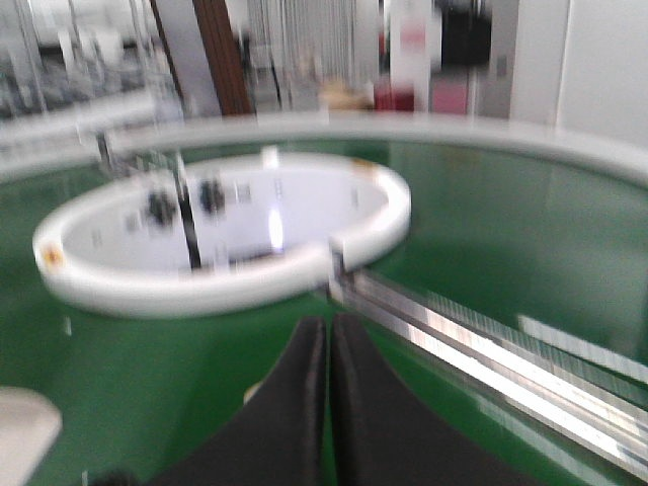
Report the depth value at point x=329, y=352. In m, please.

0.108 m

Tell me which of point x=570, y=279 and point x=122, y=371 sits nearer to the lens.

point x=122, y=371

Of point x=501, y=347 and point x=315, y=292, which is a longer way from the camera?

point x=315, y=292

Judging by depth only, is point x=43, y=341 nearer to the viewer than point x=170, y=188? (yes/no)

yes

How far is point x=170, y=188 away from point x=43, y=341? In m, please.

0.526 m

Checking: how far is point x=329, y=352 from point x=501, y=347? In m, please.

0.498 m

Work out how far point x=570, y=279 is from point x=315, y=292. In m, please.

0.343 m

